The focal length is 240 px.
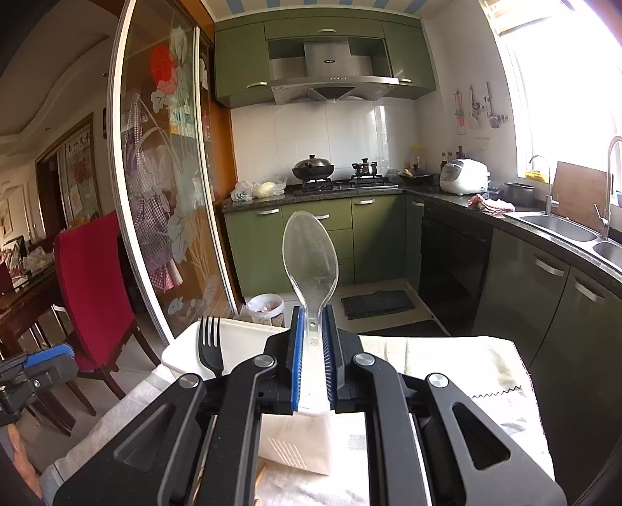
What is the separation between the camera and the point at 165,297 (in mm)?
817

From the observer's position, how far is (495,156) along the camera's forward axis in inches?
43.43

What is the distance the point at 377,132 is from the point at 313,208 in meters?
1.040

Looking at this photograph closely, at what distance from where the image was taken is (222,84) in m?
1.351

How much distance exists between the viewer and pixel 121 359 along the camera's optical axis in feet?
3.981

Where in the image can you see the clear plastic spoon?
(310, 257)

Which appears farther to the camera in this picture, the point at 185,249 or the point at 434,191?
the point at 434,191

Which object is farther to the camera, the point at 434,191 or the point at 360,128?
the point at 360,128

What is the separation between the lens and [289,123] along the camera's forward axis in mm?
1845

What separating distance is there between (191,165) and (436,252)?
4.789 feet

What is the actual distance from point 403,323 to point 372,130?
1632 mm

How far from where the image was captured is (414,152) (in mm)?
1931

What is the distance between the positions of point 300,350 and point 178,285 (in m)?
1.027

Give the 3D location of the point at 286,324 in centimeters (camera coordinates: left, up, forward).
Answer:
(15.9, -47.0, 162.7)

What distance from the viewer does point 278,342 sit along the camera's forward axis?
0.317 feet

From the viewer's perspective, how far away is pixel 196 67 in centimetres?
103.8

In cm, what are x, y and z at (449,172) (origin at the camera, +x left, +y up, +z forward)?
(-83.3, 50.1, 118.6)

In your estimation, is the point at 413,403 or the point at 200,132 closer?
the point at 413,403
